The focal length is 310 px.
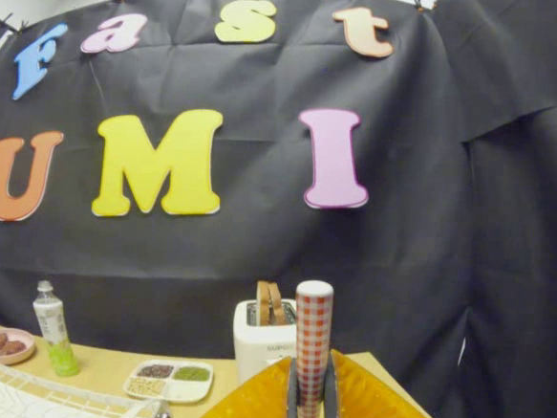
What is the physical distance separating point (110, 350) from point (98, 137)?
0.667 m

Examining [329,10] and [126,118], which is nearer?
[126,118]

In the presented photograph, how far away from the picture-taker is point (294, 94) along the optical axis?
0.824 metres

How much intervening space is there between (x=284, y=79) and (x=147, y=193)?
20.58 inches

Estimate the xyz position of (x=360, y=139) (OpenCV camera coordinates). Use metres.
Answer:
(0.219, -0.222, 0.802)

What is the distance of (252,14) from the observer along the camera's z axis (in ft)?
2.782

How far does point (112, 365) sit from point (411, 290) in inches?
31.14

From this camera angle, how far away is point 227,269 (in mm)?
733

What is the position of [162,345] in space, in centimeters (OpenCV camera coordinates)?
(-31.2, 39.3, 68.3)

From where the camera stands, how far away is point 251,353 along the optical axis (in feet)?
1.235

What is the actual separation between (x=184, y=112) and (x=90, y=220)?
41.3 cm

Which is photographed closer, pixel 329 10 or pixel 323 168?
pixel 323 168

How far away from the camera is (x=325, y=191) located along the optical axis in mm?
773

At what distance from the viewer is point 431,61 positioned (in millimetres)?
858

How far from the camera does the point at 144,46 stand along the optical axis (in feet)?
2.580

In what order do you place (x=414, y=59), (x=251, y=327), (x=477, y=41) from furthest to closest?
(x=414, y=59) > (x=477, y=41) > (x=251, y=327)

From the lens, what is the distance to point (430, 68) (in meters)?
0.855
